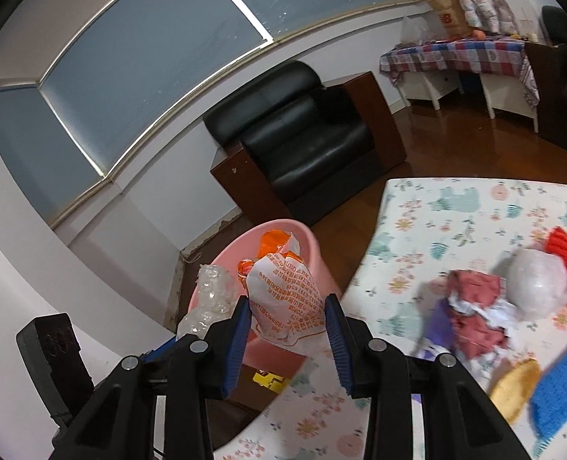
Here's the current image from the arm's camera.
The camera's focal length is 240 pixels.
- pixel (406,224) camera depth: 10.3 in
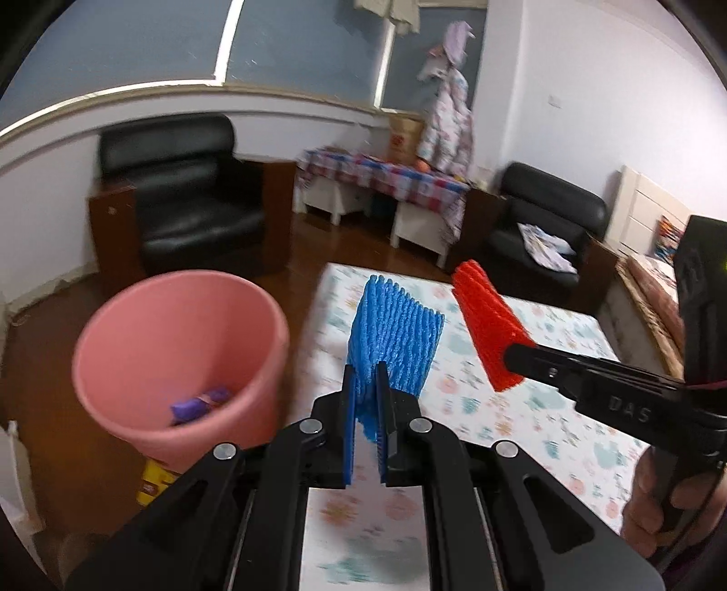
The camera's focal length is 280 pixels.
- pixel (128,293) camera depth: 9.3 in
